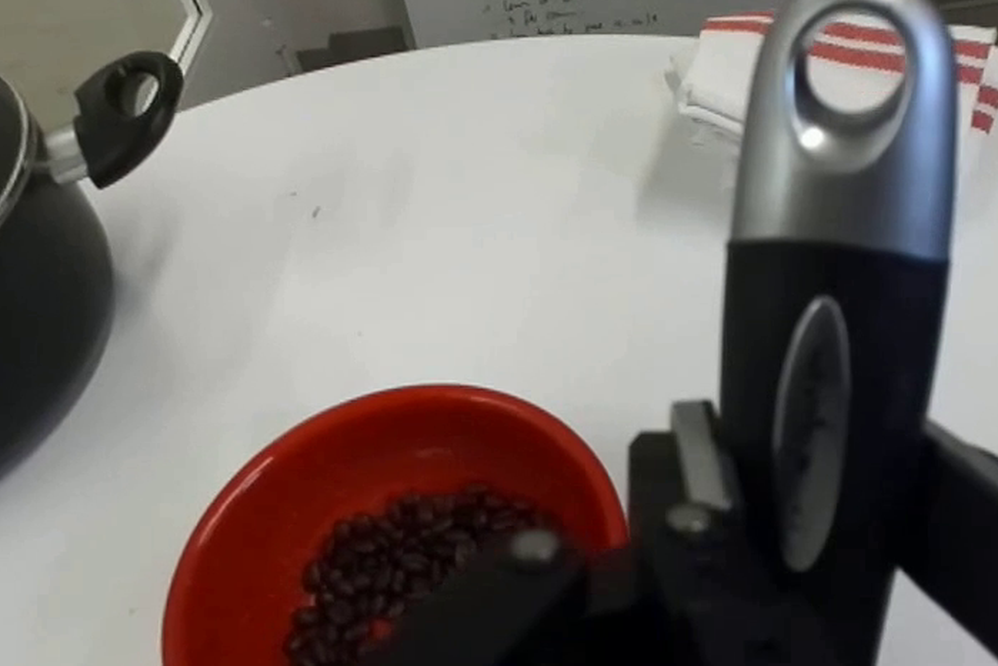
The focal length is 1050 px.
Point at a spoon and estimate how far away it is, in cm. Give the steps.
Pixel: (835, 340)
Edges: (725, 312), (939, 329)
Size in the image = √((939 − 725)² + (329 − 312)²) = 215 px
Real size ≈ 3.0 cm
Distance from the camera = focal length × real size ÷ size in the image = 1050 × 3.0 ÷ 215 = 14.7 cm
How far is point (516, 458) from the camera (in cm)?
42.3
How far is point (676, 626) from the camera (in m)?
0.11
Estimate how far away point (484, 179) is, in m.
0.59
